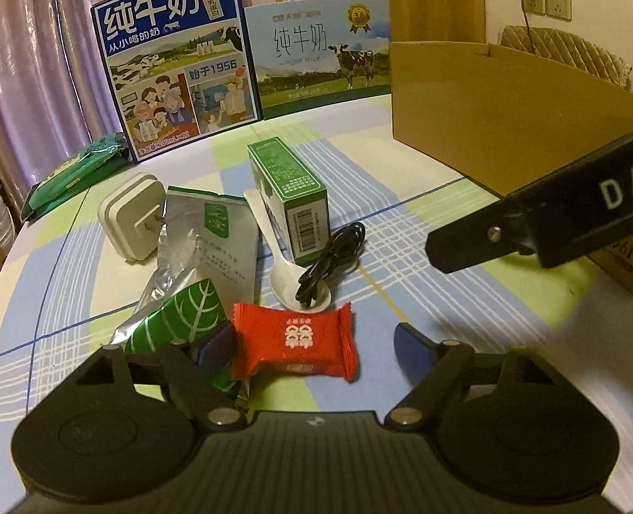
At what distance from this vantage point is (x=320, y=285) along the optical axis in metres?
0.195

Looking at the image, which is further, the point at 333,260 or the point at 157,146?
the point at 157,146

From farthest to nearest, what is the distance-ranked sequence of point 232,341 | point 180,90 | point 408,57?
point 180,90
point 408,57
point 232,341

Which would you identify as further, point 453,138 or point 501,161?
point 453,138

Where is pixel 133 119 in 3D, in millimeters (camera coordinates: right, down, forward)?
(-277, -207, 380)

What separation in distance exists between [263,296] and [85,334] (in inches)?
5.91

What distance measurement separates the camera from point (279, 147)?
24.9 cm

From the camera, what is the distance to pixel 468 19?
0.643 m

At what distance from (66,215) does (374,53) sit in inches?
22.69

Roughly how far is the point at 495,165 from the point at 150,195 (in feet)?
1.009

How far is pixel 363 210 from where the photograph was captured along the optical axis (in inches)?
10.48

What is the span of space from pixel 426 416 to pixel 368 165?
0.300m

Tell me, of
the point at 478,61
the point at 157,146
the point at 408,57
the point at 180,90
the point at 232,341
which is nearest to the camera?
the point at 232,341

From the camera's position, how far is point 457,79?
0.776 feet

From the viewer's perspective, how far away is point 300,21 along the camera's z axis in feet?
1.291

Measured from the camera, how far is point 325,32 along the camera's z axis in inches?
16.56

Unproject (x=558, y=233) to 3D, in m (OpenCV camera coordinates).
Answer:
(0.061, -0.006, 0.061)

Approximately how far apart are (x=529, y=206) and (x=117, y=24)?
504 millimetres

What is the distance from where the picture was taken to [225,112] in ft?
1.461

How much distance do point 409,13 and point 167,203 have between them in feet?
2.440

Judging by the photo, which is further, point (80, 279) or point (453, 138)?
point (453, 138)

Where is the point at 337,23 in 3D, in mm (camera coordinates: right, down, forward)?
(35, -392, 415)

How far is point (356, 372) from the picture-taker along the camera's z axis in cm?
15.8
